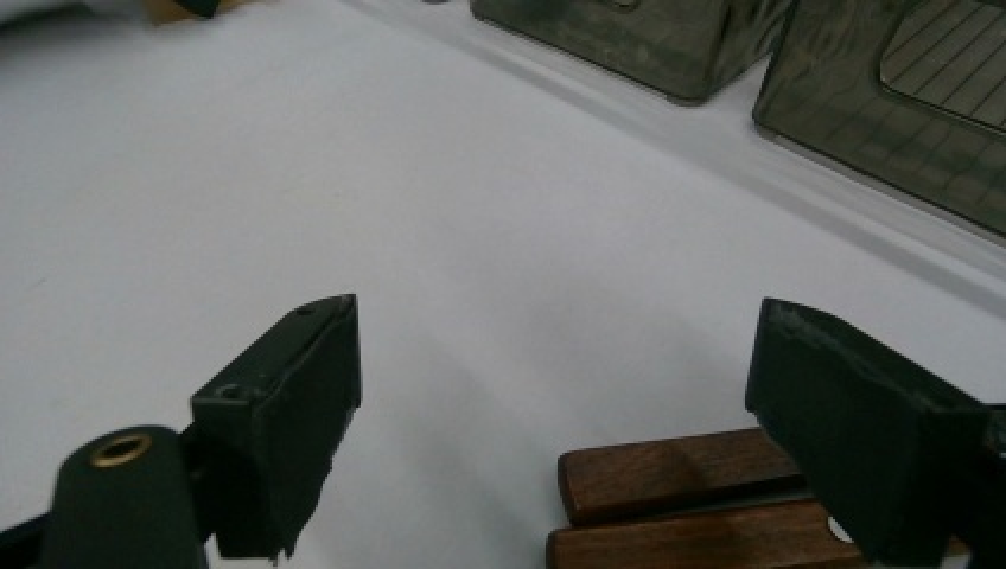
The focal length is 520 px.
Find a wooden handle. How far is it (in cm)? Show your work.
Location: (644, 480)
Opposite edges: (674, 439), (684, 505)
Size in pixels = √((684 - 674)² + (505 - 439)²) = 67 px
Real size ≈ 1.4 cm
Depth = focal length × real size / size in pixels = 520 × 1.4 / 67 = 10.9 cm
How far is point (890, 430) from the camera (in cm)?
6.4
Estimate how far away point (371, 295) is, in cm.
16.8
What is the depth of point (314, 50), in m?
0.280
